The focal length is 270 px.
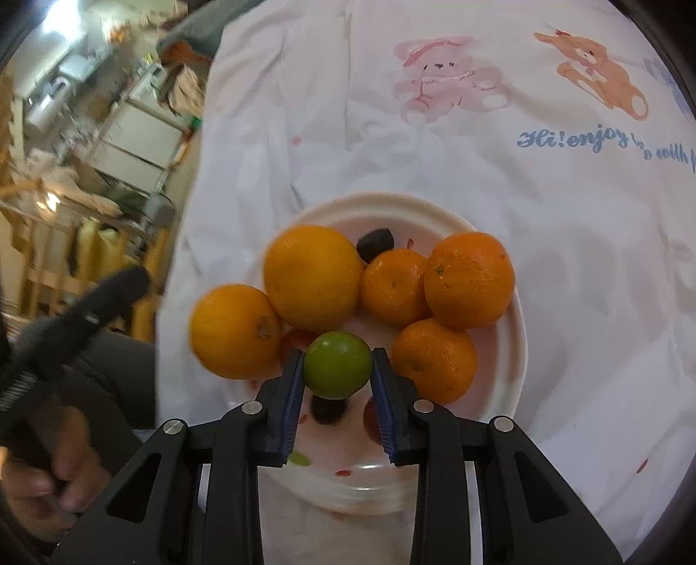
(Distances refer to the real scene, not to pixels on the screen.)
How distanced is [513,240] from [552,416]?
0.324 feet

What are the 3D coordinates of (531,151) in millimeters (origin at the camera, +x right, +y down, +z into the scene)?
(130, -93, 127)

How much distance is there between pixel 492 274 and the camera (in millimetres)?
93

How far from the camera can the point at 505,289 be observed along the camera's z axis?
93 millimetres

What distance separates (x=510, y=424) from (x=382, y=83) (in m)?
0.282

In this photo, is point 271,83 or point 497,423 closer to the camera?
point 497,423

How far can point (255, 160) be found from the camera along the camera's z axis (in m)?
0.246

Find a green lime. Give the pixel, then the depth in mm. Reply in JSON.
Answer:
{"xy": [337, 364], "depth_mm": 108}

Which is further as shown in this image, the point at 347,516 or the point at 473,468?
the point at 347,516

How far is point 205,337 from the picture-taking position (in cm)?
13.9

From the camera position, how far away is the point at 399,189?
0.180 m

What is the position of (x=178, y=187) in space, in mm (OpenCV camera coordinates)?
(-1226, -785, 1686)

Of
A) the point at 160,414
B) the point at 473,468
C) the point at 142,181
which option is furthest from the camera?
the point at 142,181

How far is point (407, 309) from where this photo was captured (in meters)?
0.129

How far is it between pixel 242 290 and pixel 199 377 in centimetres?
10.3

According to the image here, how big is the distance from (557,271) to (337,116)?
8.81 inches

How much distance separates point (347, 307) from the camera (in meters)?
0.146

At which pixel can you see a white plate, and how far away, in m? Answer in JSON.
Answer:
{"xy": [516, 348], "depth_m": 0.102}

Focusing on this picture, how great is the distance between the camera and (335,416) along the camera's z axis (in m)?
0.152
